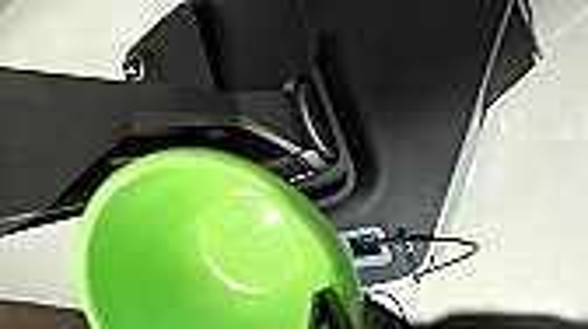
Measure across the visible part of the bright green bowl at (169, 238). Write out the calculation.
Actual size ≈ 12.0 cm
Edges: (78, 238), (337, 238)
Size in the image = 337 - 78 = 259 px
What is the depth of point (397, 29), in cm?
38.8
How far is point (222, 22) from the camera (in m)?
0.579
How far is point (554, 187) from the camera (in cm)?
59.0
